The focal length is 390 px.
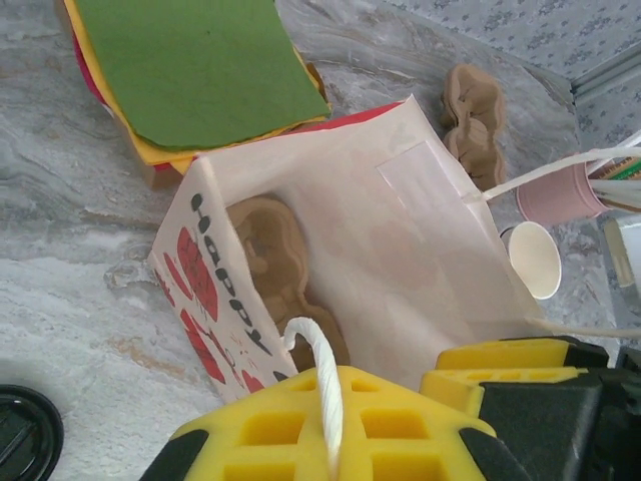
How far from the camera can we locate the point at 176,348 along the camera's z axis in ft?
1.208

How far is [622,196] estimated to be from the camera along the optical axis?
508 millimetres

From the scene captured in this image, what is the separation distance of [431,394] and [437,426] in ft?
0.375

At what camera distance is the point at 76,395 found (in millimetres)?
326

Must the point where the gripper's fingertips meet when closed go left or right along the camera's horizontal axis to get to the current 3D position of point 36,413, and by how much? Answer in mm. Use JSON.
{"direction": "left", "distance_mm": 219}

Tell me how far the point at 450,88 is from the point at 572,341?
0.460 meters

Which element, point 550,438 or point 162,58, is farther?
point 162,58

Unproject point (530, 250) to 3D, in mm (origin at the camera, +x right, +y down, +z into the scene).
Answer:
(248, 11, 473)

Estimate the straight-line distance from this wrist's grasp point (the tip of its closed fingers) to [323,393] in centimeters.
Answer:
2.6

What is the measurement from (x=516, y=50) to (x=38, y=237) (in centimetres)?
83.1

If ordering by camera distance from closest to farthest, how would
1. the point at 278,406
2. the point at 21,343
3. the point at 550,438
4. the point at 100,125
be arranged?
the point at 278,406
the point at 550,438
the point at 21,343
the point at 100,125

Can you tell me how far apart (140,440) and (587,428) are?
344 mm

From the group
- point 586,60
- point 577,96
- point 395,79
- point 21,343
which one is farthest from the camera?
point 577,96

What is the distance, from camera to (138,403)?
0.345 meters

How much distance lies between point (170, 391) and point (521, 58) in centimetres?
83.4

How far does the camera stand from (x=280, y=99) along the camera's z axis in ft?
1.336

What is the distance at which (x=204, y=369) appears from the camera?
37.4 centimetres

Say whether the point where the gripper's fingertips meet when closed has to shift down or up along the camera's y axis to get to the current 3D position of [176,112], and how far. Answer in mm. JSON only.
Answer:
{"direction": "up", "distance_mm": 151}

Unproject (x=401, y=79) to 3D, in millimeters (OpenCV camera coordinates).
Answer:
(113, -241, 584)

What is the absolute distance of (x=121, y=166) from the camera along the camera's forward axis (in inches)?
14.97

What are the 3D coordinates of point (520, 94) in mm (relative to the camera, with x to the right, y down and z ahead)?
(360, -270, 720)

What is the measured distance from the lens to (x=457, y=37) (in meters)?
0.672

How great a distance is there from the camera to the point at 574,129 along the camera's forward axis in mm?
781

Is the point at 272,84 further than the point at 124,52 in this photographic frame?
Yes

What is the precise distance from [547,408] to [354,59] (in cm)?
52.2

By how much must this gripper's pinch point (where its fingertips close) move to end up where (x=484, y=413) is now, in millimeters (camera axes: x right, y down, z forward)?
(57, 28, 51)

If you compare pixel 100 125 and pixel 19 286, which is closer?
pixel 19 286
